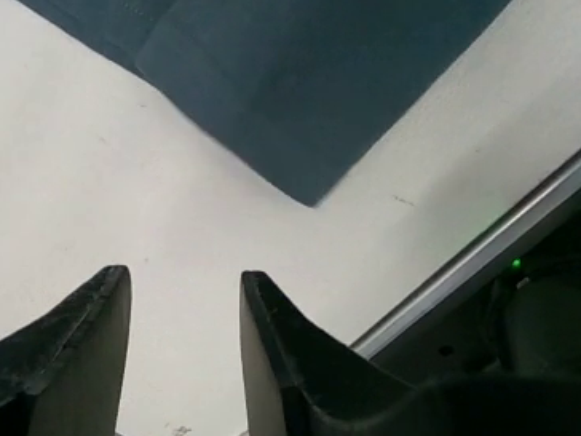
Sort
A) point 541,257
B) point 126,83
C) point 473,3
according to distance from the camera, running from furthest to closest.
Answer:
point 541,257
point 126,83
point 473,3

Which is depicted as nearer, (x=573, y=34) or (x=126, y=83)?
(x=573, y=34)

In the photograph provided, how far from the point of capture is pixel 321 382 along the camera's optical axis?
81 millimetres

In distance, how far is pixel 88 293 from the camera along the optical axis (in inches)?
4.75

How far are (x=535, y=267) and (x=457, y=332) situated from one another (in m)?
0.051

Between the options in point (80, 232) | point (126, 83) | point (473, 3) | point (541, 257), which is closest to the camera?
point (473, 3)

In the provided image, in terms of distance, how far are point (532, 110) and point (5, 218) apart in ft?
0.738

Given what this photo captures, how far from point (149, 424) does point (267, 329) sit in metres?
0.281

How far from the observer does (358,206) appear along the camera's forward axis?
257 millimetres

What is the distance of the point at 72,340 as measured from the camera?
0.310 ft

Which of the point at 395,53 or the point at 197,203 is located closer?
the point at 395,53

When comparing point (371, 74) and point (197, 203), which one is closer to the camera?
point (371, 74)

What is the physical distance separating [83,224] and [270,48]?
12.1 centimetres

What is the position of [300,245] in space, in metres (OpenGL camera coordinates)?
(0.004, -0.012, -0.271)

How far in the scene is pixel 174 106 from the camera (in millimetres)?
237

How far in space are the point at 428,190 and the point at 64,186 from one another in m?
0.152

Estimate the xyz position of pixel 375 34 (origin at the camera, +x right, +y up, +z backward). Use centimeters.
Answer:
(2.8, 6.1, -21.2)

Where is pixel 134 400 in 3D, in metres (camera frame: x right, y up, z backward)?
(-0.087, -0.102, -0.342)

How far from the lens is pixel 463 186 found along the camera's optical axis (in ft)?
0.814

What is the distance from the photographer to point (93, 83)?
0.235m

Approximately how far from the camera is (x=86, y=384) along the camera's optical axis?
103 millimetres

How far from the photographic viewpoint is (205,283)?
0.288 m
